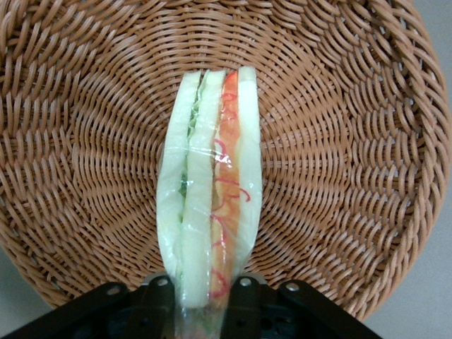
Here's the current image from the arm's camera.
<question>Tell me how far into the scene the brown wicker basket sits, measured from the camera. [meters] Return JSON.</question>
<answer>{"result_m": 0.194}</answer>
